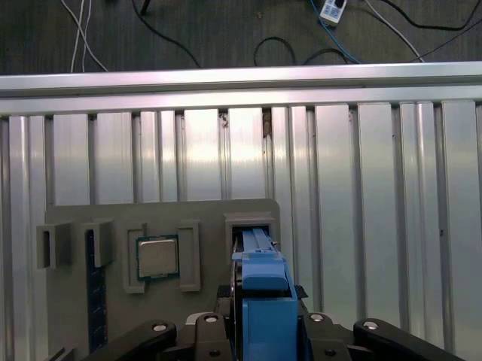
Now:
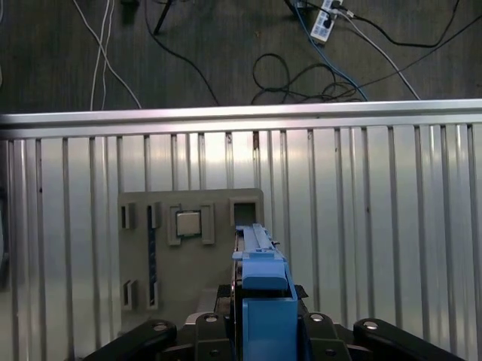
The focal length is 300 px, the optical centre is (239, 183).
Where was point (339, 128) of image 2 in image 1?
[398, 103]
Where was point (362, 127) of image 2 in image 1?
[435, 102]
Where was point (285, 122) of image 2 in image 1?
[313, 93]
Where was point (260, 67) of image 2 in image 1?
[263, 52]
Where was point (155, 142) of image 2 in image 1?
[106, 126]
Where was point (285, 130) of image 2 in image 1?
[313, 106]
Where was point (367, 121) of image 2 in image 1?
[442, 93]
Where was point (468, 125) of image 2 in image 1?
out of view
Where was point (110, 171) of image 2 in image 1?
[34, 174]
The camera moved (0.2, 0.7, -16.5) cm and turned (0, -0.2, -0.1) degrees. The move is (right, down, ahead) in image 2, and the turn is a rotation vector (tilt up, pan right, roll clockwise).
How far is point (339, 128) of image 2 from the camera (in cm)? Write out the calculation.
Match in image 1: (398, 103)
Lens distortion: small
Corrected for the turn = (398, 103) rotated by (0, 0.2, 0.1) degrees = (399, 103)
Disparity in x = 399 - 339 = 60 px
Pixels from centre = 399 - 239 = 160 px
Depth = (focal length · move right - pixels from centre · move ahead) / disparity = (300 · 0.2 - 160 · (-16.5)) / 60 = (60 - (-2640)) / 60 = 2700 / 60 = 45.0 cm
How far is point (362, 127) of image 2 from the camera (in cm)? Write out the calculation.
Match in image 1: (435, 102)
Lens distortion: small
Corrected for the turn = (435, 102) rotated by (0, 0.2, 0.1) degrees = (437, 102)
Disparity in x = 437 - 362 = 75 px
Pixels from centre = 437 - 239 = 198 px
Depth = (focal length · move right - pixels from centre · move ahead) / disparity = (300 · 0.2 - 198 · (-16.5)) / 75 = (60 - (-3267)) / 75 = 3327 / 75 = 44.4 cm
